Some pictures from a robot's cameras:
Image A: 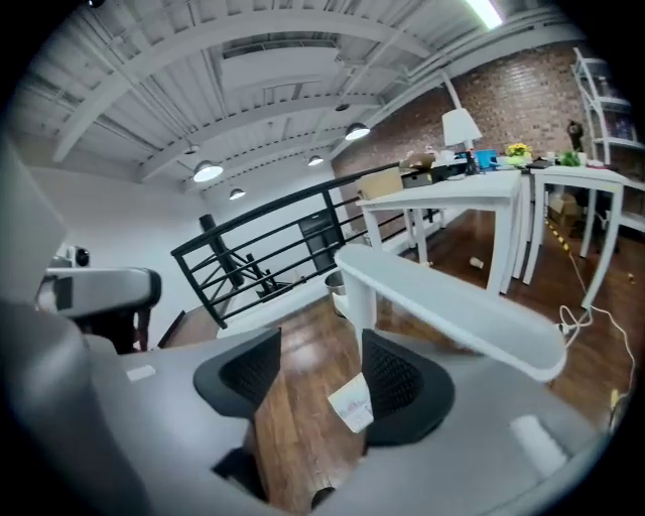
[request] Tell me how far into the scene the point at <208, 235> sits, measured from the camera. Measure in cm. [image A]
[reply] Approximately 113 centimeters.
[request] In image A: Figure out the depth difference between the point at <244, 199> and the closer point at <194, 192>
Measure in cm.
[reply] Approximately 140 centimeters.
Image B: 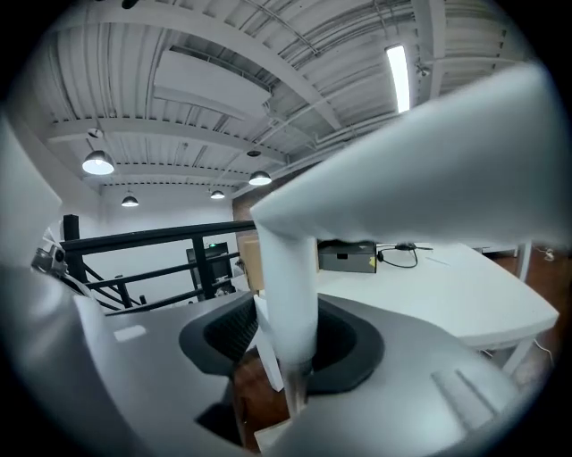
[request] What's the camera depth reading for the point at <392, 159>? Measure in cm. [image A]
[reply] Approximately 364 centimeters.
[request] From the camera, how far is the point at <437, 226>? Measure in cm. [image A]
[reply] Approximately 181 centimeters.
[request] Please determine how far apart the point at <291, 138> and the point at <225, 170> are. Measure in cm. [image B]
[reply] Approximately 240 centimeters.
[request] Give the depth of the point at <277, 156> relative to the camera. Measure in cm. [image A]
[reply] Approximately 544 centimeters.
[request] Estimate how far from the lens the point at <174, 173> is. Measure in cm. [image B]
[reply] Approximately 335 centimeters.
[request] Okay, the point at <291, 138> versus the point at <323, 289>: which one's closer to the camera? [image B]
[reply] The point at <323, 289>.
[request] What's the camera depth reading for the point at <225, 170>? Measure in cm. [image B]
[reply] Approximately 416 centimeters.
